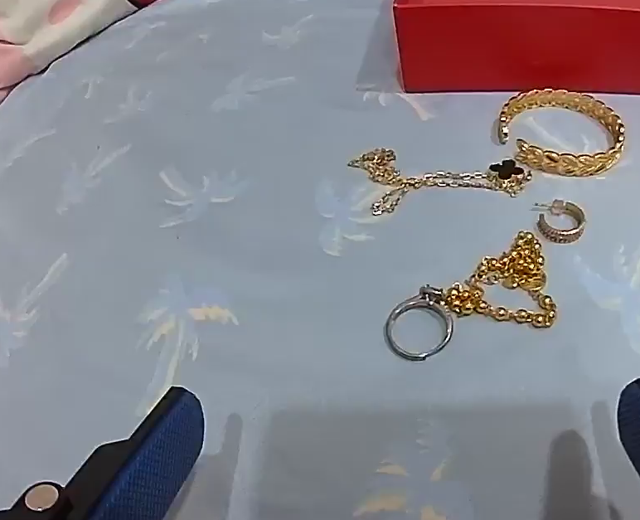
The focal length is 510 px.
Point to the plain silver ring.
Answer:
[419, 331]

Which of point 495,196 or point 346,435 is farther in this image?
point 495,196

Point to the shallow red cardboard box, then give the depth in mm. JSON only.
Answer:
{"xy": [606, 47], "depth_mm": 201}

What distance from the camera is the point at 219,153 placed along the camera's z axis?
0.247 metres

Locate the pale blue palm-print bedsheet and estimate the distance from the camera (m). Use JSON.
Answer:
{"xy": [75, 238], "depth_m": 0.227}

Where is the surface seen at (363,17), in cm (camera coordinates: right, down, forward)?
(2.7, -17.4, 33.7)

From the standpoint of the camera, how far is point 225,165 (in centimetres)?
23.9

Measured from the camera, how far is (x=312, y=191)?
0.212 metres

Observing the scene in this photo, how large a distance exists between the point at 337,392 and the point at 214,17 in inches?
14.60

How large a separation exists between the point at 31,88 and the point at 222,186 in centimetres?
31.5

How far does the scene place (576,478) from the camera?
0.366ft

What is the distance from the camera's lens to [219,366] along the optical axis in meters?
0.163

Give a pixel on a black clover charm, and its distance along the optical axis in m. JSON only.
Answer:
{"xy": [506, 171], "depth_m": 0.192}

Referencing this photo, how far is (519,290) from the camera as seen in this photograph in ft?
0.510

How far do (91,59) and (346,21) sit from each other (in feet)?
0.808

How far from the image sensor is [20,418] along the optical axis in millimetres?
164

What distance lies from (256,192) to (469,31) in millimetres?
125

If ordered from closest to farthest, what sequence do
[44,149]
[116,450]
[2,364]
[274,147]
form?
[116,450]
[2,364]
[274,147]
[44,149]

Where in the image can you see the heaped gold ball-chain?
(511,284)

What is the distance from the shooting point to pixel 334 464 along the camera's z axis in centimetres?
13.3

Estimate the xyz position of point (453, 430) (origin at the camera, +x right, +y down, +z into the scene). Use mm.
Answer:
(35, 47, 131)

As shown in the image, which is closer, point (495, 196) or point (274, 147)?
point (495, 196)

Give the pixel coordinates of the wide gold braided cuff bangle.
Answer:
[564,134]
